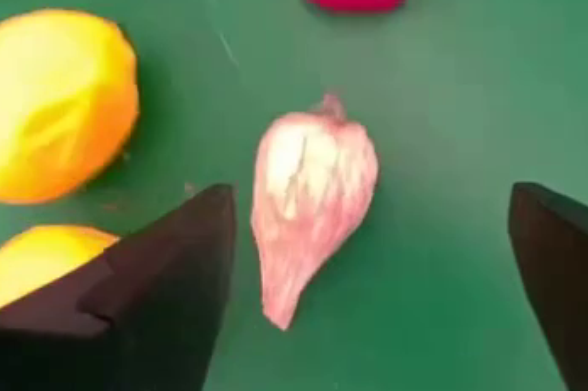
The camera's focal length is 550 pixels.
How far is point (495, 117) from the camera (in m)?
0.191
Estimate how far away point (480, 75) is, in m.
0.194
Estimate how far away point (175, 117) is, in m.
0.203
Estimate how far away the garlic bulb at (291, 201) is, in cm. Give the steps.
Physical size ~ 3.3 cm
Edges: (254, 175), (344, 238)
Apparent size = sqrt((344 - 254)**2 + (238 - 175)**2) = 110 px
Distance = focal length * physical size / apparent size = 550 * 3.3 / 110 = 16.5 cm
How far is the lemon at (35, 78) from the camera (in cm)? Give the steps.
Physical size ~ 5.9 cm
Edges: (35, 12), (35, 202)
Apparent size = 202 - 12 = 190 px
Distance = focal length * physical size / apparent size = 550 * 5.9 / 190 = 17.1 cm
